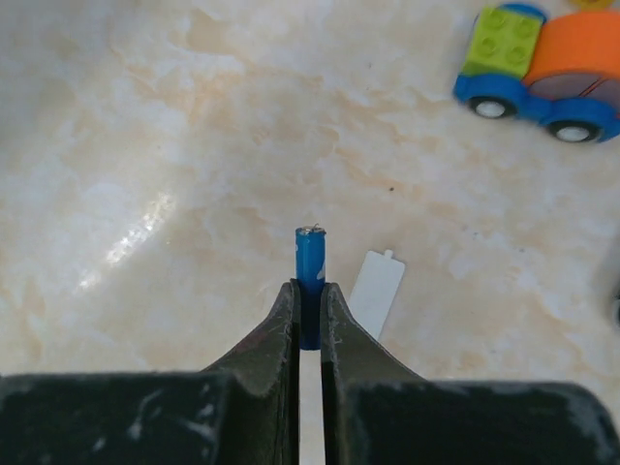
Q1. How far off is point 311,322 from point 575,394? Report lengths in millimeters. Digits only.
A1. 76

Q2. How far off is point 607,150 from point 55,274? Report lengths in millimeters. Digits only.
A2. 347

Q3. How far off is point 294,203 from point 273,290? Report lengths in millimeters. Digits only.
A3. 54

Q4. Tell me the distance from the viewpoint to point 311,322. Report lengths in millimeters. Digits only.
A4. 106

Q5. Need depth of point 582,277 from the camera. Report lengths in millimeters. Digits only.
A5. 235

Q6. What's the depth to point 55,274? Report lengths in millimeters. Digits only.
A6. 267

Q7. What's the depth of point 607,150 in this frame? Report lengths in millimeters. Digits only.
A7. 241

